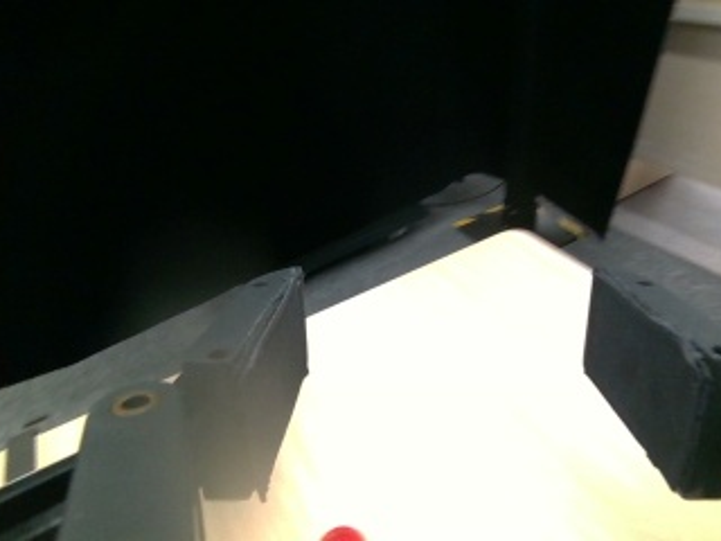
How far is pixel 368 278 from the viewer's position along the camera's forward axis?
163.1cm

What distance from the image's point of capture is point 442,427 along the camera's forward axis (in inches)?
14.84

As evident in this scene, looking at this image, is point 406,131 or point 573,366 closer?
point 573,366

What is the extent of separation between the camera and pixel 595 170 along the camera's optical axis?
52.40 inches

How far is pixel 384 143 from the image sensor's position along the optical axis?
1478 millimetres

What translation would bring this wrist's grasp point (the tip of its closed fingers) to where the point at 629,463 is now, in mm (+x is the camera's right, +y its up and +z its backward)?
(170, -129, -216)

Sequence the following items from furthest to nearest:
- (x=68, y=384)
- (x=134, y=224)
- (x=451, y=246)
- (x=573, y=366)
(x=451, y=246), (x=68, y=384), (x=134, y=224), (x=573, y=366)

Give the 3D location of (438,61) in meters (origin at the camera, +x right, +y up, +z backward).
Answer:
(0.229, 0.610, -1.413)

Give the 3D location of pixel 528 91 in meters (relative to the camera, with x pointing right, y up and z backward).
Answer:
(0.491, 0.523, -1.385)

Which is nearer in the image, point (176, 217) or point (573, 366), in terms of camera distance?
point (573, 366)

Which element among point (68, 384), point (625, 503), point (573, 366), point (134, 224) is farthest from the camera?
point (68, 384)

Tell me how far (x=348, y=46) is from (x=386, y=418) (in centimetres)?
110.9

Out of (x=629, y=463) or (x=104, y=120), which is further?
(x=104, y=120)

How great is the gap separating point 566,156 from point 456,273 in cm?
106.0

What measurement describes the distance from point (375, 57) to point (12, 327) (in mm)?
1093

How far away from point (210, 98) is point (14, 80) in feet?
1.168

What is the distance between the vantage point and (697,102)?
4.448 ft

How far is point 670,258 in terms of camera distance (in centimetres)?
148.2

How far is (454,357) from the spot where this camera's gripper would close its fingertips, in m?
0.337

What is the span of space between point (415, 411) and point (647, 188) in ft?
6.115

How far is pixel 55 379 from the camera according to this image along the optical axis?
143.4 cm

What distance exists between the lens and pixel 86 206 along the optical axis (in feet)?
3.702

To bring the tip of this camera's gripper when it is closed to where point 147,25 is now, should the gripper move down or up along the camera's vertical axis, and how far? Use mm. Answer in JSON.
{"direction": "up", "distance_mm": 495}

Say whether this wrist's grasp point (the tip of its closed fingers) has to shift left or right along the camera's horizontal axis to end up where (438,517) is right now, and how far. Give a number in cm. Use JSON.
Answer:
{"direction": "right", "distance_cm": 3.3}

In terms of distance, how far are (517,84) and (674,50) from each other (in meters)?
0.475

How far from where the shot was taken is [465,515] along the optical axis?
320mm

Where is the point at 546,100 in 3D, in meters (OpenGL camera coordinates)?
(0.540, 0.494, -1.373)
